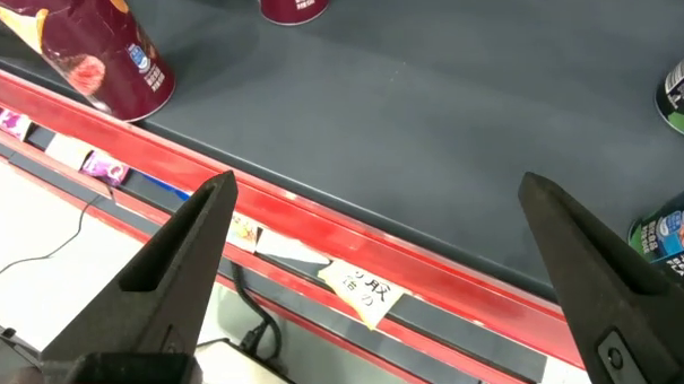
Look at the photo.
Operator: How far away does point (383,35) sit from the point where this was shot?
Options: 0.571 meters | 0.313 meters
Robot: 0.313 meters
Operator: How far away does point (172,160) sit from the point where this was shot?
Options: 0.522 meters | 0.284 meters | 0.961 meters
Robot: 0.284 meters
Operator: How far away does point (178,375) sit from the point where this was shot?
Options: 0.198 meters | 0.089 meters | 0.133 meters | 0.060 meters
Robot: 0.060 meters
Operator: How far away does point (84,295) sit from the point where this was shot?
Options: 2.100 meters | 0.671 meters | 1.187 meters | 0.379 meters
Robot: 1.187 meters
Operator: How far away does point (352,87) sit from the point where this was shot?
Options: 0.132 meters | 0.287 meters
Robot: 0.287 meters
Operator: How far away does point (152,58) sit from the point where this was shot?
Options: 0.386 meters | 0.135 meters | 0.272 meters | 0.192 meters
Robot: 0.272 meters
